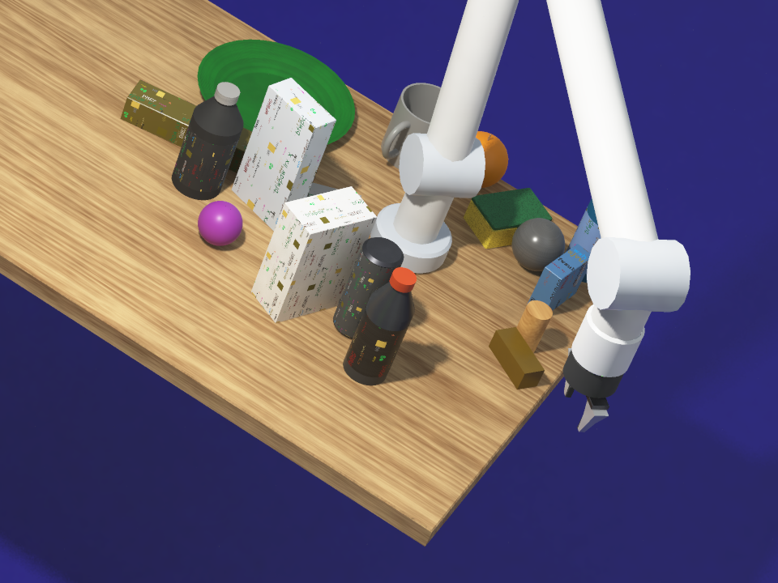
**From where this photo was taken, how far away is the bottle near (381, 329)? Roughly is fine. Reply in plain English.**
Somewhere near 3.2 m.

**Which of the ball near (537, 244) and the spot at pixel (488, 125) is the camera farther from? Reply in plain English.**
The spot at pixel (488, 125) is the more distant one.

**From where this photo was taken, how far away is the sponge near (502, 215)? Roughly is fine. Reply in plain English.**
That's 3.5 m.

**Say whether the spot at pixel (384, 79) sits closer to the lens than the spot at pixel (14, 86) does. (yes/no)**
No.

**Checking: how far is the spot at pixel (423, 420) from my camera right now? Roughly is fine. Reply in plain English.**
3.3 m.

